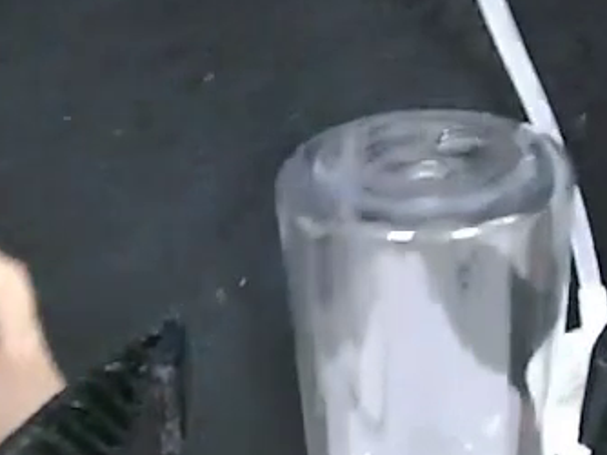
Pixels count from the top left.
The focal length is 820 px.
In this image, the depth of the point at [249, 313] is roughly 169 millimeters.
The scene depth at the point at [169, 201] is 156 millimeters.
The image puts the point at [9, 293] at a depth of 167 millimeters.
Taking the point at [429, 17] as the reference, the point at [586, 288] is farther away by 20 millimeters.
